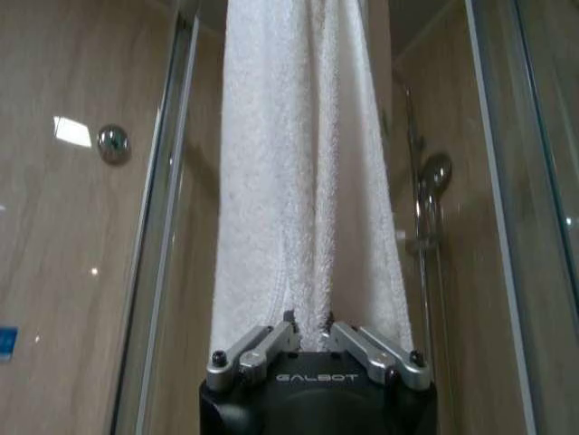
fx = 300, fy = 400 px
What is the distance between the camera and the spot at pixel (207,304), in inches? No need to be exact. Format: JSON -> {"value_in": 38}
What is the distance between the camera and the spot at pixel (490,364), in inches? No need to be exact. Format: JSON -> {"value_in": 30}
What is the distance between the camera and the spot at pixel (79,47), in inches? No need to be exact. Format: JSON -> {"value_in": 37}
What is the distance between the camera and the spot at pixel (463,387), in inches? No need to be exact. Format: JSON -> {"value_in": 32}
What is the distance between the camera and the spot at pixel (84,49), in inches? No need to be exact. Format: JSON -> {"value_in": 38}
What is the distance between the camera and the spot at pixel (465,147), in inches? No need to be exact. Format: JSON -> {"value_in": 36}
